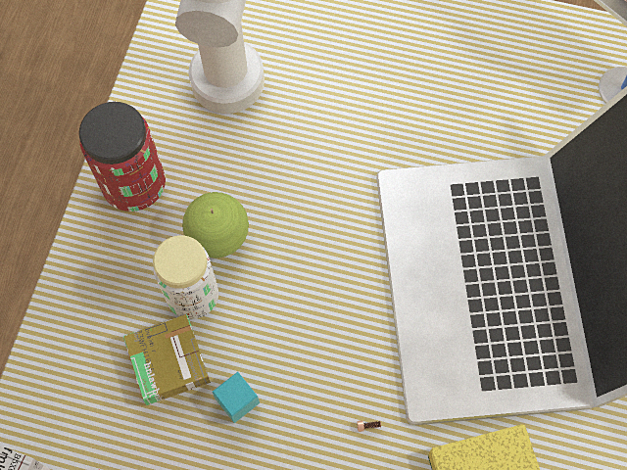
The depth of the jar at pixel (121, 156) is 1.2 m.
The range from the camera to the box at pixel (166, 359) is 1.2 m.
The distance of the box at pixel (166, 359) from the laptop at pixel (512, 277) is about 0.4 m.
The range from the camera to the point at (407, 240) is 1.3 m.
Measured from the camera, the point at (501, 283) is 1.2 m away.
The z-distance from the camera to the laptop at pixel (512, 277) is 1.2 m.
Comparing how far the point at (112, 136) and the point at (333, 6) are from the camera, the farther is the point at (333, 6).
From the lens, the point at (350, 318) is about 1.2 m away.
